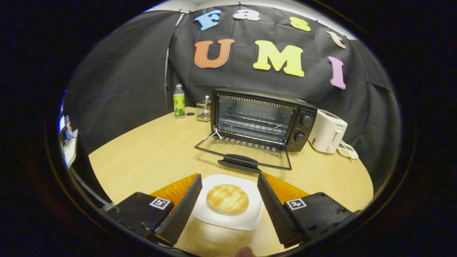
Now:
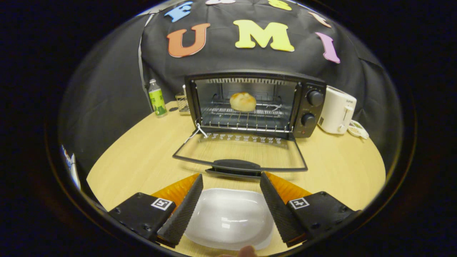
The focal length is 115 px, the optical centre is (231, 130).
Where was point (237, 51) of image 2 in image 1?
[254, 71]
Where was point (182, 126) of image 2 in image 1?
[198, 129]
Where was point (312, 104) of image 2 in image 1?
[303, 124]
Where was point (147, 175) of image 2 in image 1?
[165, 160]
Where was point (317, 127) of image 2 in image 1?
[308, 144]
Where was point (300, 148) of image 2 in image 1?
[290, 158]
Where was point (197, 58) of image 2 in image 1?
[218, 71]
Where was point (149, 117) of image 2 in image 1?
[167, 116]
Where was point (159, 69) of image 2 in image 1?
[182, 75]
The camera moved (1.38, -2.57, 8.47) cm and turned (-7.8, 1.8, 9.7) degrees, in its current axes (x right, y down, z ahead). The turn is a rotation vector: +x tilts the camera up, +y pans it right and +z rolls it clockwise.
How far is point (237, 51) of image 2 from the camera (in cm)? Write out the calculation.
Match in image 1: (254, 71)
Lens distortion: too large to triangulate
Estimated depth ≈ 48.2 cm
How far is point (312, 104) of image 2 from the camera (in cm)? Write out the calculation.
Match in image 1: (303, 124)
Lens distortion: too large to triangulate
Estimated depth ≈ 19.8 cm
